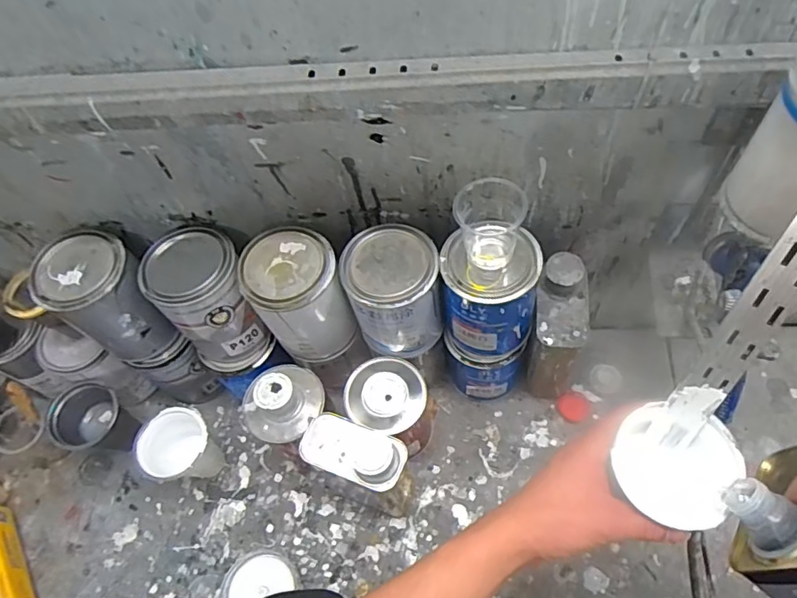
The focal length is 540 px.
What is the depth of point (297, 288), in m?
0.60
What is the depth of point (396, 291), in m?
0.59
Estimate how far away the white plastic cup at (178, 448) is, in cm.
73.1
